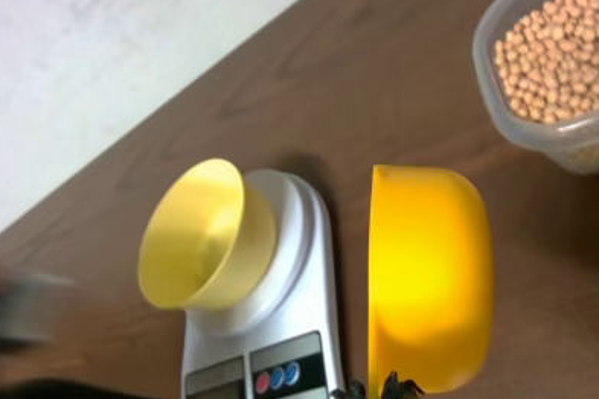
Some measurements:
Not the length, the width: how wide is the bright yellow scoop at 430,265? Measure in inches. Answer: I'd put it at 1 inch.
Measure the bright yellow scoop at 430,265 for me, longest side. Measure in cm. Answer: Best guess, 6 centimeters.
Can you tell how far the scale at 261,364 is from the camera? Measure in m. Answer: Close to 0.36 meters.
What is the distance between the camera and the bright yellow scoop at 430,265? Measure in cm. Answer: Maybe 11 centimeters.
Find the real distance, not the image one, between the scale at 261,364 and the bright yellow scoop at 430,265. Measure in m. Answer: Looks like 0.28 meters.
